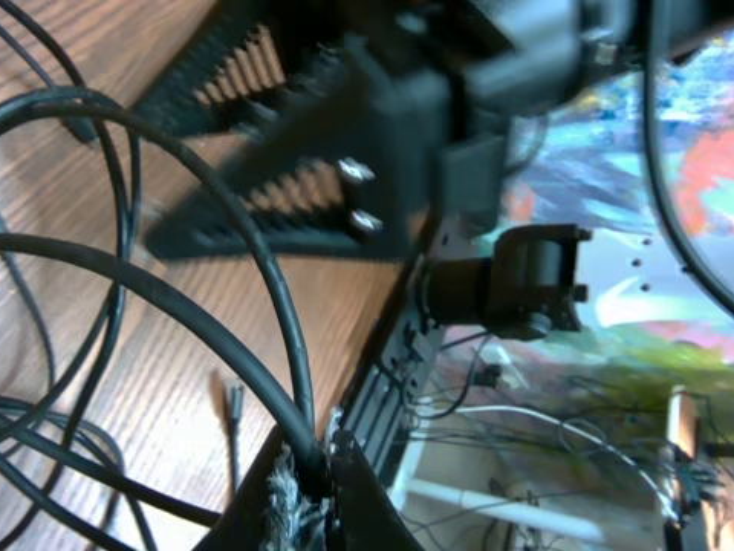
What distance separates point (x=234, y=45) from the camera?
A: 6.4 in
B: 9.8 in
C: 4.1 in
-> A: 6.4 in
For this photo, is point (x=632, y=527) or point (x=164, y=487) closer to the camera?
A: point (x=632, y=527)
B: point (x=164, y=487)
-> B: point (x=164, y=487)
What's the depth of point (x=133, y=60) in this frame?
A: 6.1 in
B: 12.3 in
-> B: 12.3 in
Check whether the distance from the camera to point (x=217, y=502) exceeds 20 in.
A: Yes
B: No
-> B: No
